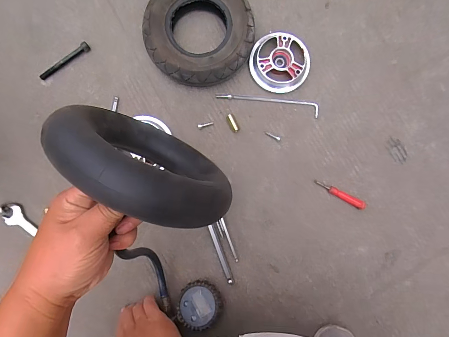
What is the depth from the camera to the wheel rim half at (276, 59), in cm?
49.6
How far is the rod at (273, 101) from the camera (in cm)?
50.1
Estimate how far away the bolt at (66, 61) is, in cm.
49.4
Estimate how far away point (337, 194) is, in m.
0.48
